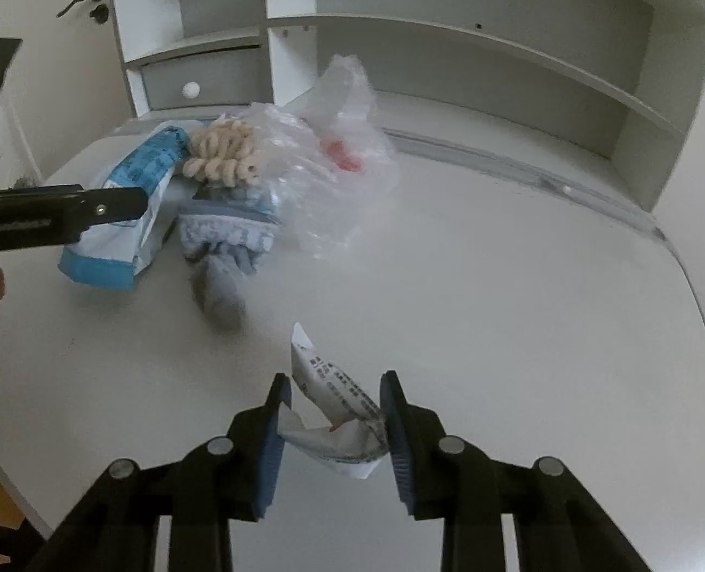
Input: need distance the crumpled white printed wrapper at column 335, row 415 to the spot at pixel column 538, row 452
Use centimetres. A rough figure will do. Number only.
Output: 11
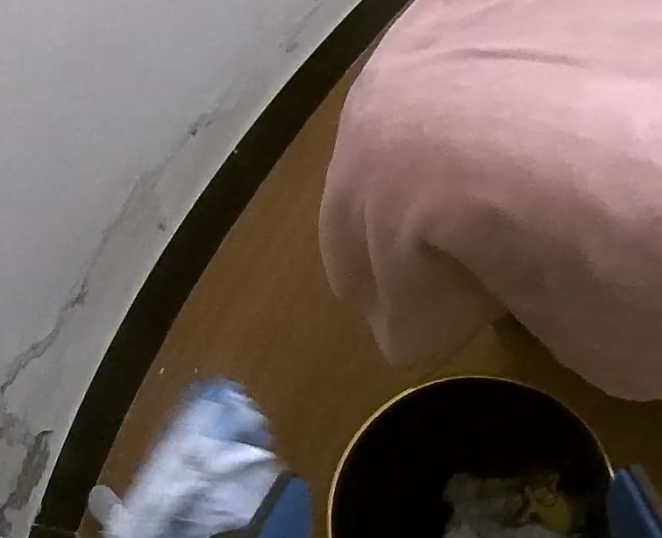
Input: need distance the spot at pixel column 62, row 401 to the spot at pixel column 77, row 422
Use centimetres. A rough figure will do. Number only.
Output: 5
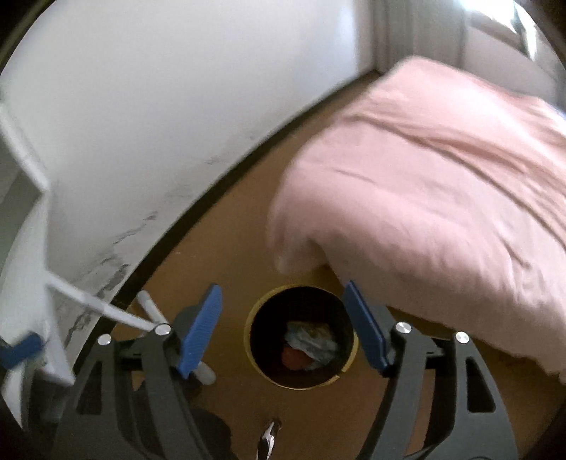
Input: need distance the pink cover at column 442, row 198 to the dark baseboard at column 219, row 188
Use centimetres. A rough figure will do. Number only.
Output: 94
